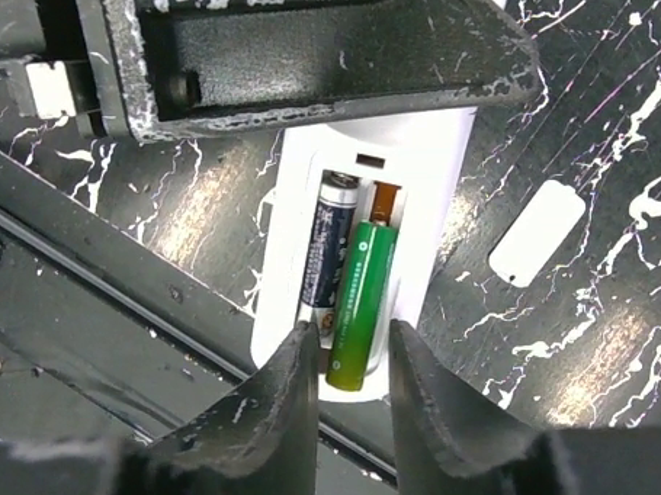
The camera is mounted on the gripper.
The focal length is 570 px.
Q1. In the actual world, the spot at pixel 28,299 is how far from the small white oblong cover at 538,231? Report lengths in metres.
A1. About 0.311 m.

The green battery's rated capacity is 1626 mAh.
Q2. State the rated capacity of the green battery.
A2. The green battery's rated capacity is 1626 mAh.

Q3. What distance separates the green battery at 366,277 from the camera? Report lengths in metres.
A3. About 0.142 m.

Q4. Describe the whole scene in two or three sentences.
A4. A white device with an open compartment lies on a dark, white-veined surface, with a green battery and a dark battery in the compartment. A small white oblong piece lies to the right. Black gripper fingers reach in from the bottom, and a worn black mechanical part extends across the top.

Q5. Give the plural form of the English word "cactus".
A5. The plural of "cactus" is "cacti" or "cactuses".

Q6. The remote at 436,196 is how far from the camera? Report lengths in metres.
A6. About 0.141 m.

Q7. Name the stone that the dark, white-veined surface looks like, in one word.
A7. Marble

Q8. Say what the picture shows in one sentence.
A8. Black gripper fingers are positioned at a white device whose open compartment holds two batteries, on a dark surface with white veins.

